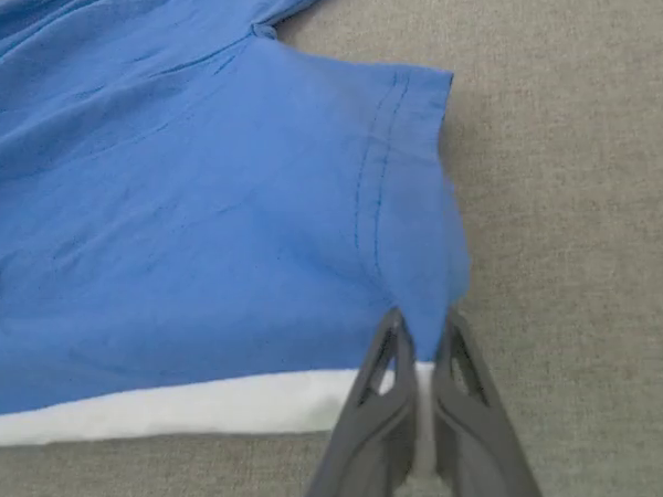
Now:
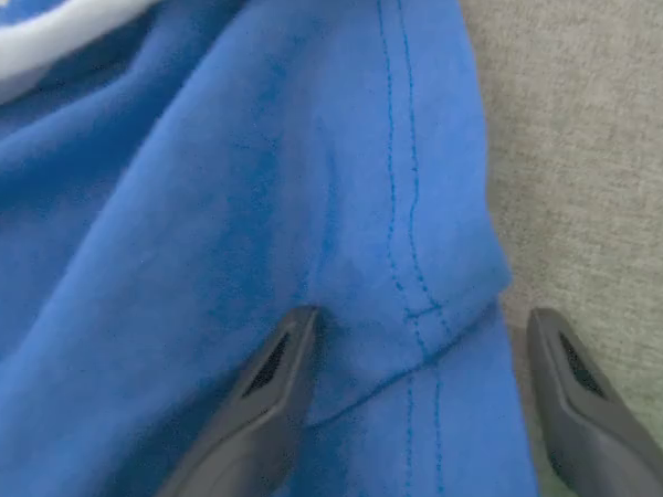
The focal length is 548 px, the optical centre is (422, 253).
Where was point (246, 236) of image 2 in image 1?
[171, 84]
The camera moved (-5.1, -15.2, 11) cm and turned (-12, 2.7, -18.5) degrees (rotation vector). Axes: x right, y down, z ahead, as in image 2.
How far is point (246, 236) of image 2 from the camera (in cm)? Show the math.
Match in image 1: (171, 84)
Lens distortion: small
Corrected for the turn = (171, 84) rotated by (12, -2.7, 18.5) degrees = (205, -145)
Parallax in y = -145 - 236 = -381 px
Pixels from centre = -145 - 253 = -398 px
Depth = (focal length * move down - pixels from centre * move ahead) / parallax = (548 * (-15.2) - (-398) * 11) / (-381) = (-8329.6 - (-4378)) / (-381) = -3951.6 / (-381) = 10.4 cm
